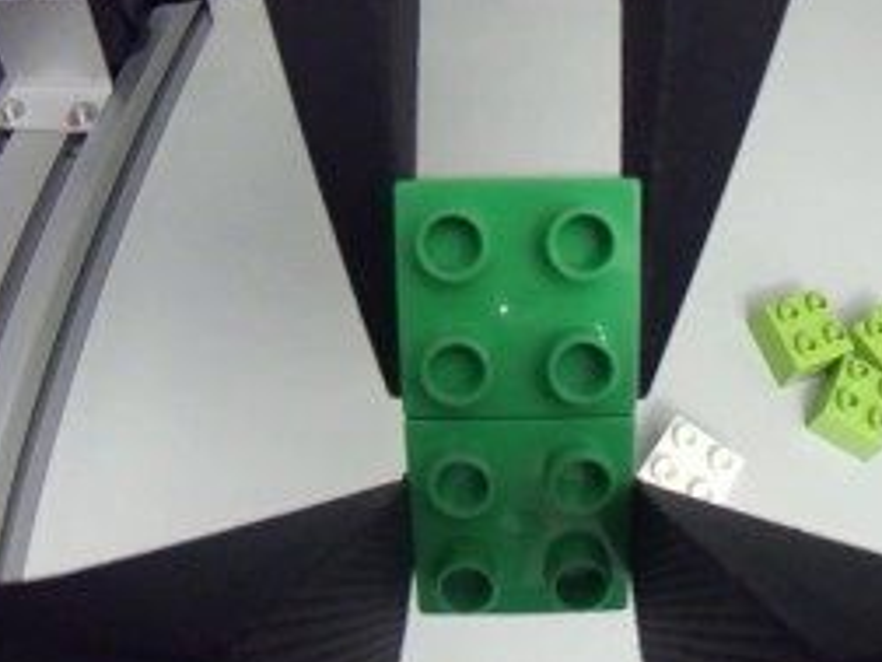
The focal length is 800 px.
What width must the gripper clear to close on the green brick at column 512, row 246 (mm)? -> 32
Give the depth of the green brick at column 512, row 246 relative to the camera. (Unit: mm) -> 107
